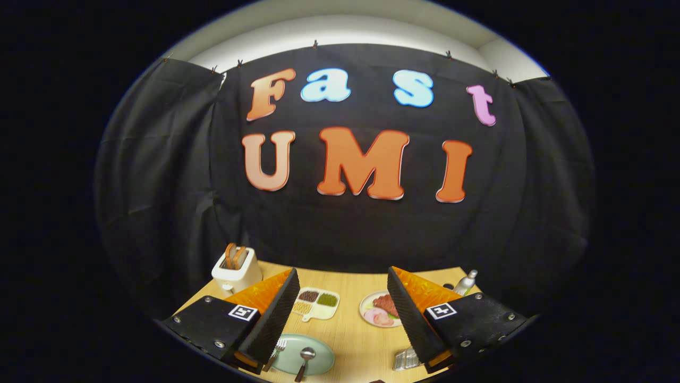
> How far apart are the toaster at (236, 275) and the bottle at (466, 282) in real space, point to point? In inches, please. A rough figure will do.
Estimated: 27in.
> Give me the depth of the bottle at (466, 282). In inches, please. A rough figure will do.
Approximately 15in.
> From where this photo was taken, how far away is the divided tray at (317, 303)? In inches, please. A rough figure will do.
19in or so.
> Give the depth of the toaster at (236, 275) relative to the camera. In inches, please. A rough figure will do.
Looks like 15in.
